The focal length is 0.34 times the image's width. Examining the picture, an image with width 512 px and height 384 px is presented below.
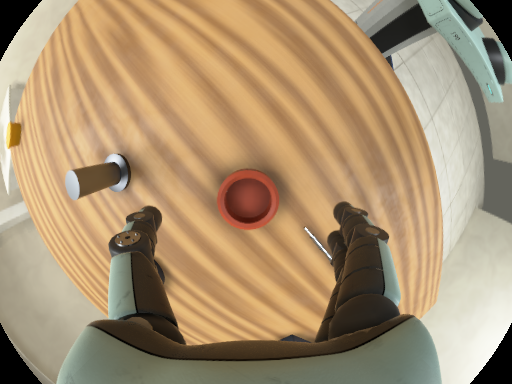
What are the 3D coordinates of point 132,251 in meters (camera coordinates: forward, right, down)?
(0.070, -0.064, 0.031)

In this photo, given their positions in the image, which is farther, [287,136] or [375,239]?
[287,136]

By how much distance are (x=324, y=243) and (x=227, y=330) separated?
29.9 centimetres

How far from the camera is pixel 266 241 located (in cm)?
24.8

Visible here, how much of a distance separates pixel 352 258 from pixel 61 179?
1.609 ft

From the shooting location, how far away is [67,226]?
0.229 metres

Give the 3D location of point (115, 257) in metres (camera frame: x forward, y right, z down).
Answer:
(0.063, -0.072, 0.033)

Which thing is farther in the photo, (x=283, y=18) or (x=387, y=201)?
(x=387, y=201)

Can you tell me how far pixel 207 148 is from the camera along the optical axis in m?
0.212

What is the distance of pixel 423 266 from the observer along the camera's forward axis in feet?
1.007

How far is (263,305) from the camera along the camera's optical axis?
285 millimetres

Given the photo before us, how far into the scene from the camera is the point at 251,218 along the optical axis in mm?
231

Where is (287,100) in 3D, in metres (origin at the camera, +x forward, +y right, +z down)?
(0.200, 0.041, -0.118)

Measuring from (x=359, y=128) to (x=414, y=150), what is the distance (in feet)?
0.482

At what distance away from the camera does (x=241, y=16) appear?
0.531 feet

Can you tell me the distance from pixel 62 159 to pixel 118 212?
0.673 feet

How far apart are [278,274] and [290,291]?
0.053m

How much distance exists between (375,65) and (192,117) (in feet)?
0.998

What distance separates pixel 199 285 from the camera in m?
0.266

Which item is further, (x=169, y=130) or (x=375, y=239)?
(x=169, y=130)

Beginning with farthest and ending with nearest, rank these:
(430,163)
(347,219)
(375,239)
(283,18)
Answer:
(430,163) > (283,18) > (347,219) > (375,239)

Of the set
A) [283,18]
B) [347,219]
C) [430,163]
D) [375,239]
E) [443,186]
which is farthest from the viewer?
[443,186]

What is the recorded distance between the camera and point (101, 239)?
23.9cm
